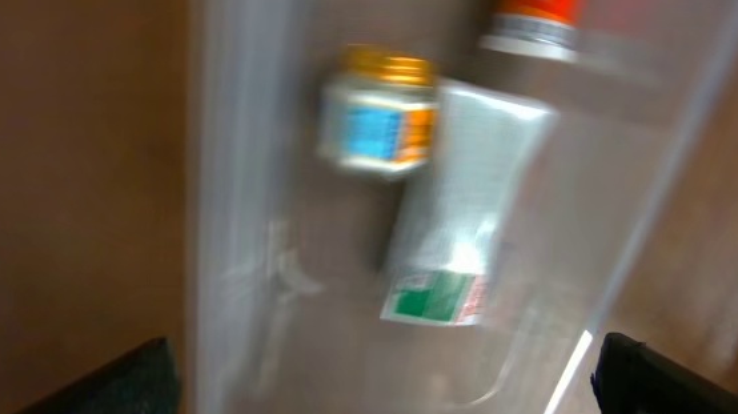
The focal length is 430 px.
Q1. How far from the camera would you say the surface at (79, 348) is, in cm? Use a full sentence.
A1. The surface at (79, 348) has a depth from the camera of 27.7 centimetres.

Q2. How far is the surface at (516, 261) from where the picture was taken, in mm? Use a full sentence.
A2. Seen from the camera, the surface at (516, 261) lies at a depth of 251 millimetres.

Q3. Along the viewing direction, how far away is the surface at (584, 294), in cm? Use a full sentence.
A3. The range from the camera to the surface at (584, 294) is 26.1 centimetres.

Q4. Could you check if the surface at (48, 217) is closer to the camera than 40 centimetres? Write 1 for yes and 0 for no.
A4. 1

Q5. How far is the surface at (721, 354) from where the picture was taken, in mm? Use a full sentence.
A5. The distance between the lens and the surface at (721, 354) is 281 millimetres.

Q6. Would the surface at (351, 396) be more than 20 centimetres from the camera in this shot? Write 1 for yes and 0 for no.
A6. 1

